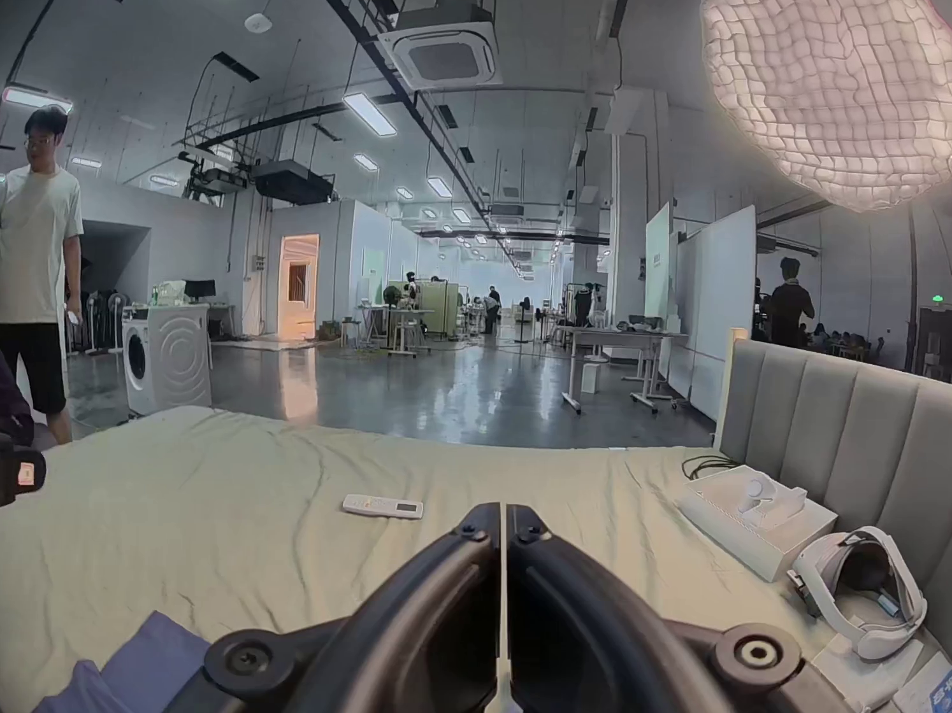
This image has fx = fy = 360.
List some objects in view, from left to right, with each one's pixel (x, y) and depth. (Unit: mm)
ceiling air conditioner: [213, 181]; 5191 mm
ceiling air conditioner: [290, 181]; 5729 mm
white remote control: [359, 504]; 645 mm
grey folding table: [649, 342]; 3355 mm
white open box: [769, 553]; 431 mm

